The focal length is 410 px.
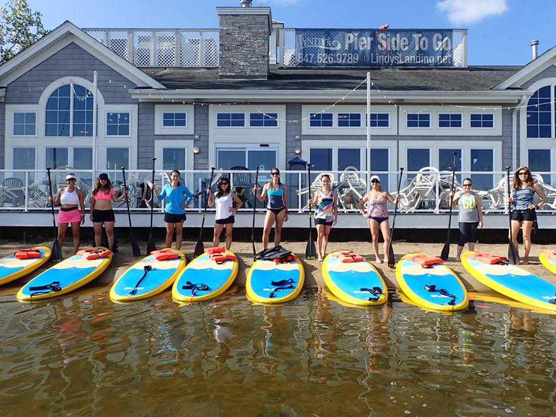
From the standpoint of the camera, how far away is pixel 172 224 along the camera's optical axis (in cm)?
753

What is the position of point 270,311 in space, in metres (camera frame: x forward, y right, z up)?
(5.16, -0.09, -1.31)

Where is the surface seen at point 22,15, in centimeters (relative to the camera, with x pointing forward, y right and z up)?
(2491, -1554, 1173)

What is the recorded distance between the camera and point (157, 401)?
296cm

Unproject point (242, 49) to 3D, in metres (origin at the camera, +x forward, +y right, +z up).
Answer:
(13.74, -1.21, 5.39)

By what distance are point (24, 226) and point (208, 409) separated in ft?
27.1

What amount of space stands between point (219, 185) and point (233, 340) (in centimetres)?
383

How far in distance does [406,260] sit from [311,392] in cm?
416

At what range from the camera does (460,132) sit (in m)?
12.1

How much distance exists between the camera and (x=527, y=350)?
3862mm

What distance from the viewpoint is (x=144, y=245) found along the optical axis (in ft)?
29.0

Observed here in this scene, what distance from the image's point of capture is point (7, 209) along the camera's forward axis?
918cm

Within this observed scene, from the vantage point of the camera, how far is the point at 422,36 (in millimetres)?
15349

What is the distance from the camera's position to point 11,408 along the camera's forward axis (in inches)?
111

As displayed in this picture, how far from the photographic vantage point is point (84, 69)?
497 inches

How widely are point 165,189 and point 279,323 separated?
387 centimetres

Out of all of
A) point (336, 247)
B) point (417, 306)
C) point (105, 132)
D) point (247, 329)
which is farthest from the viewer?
point (105, 132)

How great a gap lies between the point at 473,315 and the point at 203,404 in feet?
11.9

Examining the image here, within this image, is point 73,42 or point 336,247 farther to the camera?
point 73,42

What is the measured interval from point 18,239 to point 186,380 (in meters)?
8.10

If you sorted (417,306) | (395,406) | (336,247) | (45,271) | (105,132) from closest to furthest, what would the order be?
1. (395,406)
2. (417,306)
3. (45,271)
4. (336,247)
5. (105,132)

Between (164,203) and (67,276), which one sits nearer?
(67,276)

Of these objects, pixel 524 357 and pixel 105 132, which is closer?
pixel 524 357
